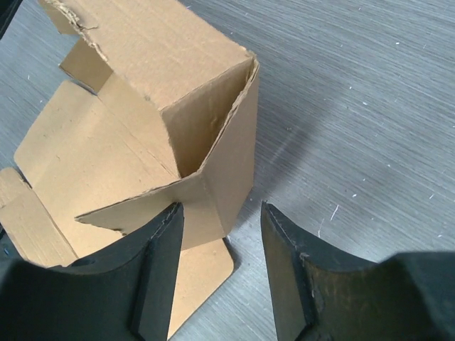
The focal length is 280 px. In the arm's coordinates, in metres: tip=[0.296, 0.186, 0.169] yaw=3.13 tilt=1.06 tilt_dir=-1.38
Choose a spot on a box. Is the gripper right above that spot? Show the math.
Box: at (149, 129)
Where the gripper would land: (270, 211)
Error right in the image ≈ -0.150 m
Error up in the image ≈ 0.103 m
Image right, in the arm's axes = (cos(yaw), sin(yaw)) = (cos(3.13), sin(3.13)) = (-1.000, 0.012)
Image up, in the arm's axes = (-sin(yaw), cos(yaw)) = (-0.012, -1.000)
Move = error right × image right + error up × image up = -0.150 × (-1.000, 0.012) + 0.103 × (-0.012, -1.000) = (0.149, -0.105) m
Target = tip + move = (0.296, 0.186) + (0.149, -0.105) = (0.445, 0.081) m
Distance to move = √(0.149² + (-0.105)²) = 0.182 m
Lined up (within 0.02 m)? 0.182 ≥ 0.02, so no
